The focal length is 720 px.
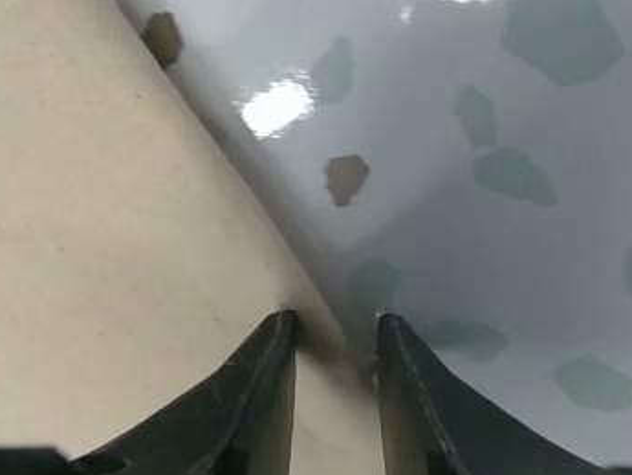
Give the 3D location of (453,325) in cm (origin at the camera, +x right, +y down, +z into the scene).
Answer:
(2.8, 1.8, 14.5)

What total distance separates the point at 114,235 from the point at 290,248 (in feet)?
0.14

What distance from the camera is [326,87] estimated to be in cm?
13.4

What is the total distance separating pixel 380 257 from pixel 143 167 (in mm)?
53

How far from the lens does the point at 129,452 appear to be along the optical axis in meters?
0.08

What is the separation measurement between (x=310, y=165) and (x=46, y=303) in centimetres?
7.9

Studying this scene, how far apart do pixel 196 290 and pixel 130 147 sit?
0.03m

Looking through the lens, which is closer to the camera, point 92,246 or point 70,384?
point 92,246

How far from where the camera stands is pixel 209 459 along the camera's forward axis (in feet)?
0.25

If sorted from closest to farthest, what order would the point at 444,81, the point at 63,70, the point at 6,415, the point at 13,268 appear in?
1. the point at 444,81
2. the point at 63,70
3. the point at 13,268
4. the point at 6,415

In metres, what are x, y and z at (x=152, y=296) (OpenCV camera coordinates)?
(-0.037, 0.013, 0.166)

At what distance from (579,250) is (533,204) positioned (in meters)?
0.01

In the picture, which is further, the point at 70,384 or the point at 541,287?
the point at 70,384

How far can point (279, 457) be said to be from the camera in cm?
12.2

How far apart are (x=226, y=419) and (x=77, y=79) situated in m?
0.09

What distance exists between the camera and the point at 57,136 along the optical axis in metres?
0.16

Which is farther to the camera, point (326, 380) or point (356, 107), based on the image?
point (326, 380)

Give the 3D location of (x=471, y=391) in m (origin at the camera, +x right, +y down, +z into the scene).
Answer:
(0.022, 0.022, 0.100)

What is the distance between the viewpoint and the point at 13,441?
20.1cm

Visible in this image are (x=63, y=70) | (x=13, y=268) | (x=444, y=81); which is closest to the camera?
(x=444, y=81)

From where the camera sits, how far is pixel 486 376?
147 mm

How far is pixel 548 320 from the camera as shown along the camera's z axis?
0.14 meters

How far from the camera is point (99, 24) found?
0.468ft
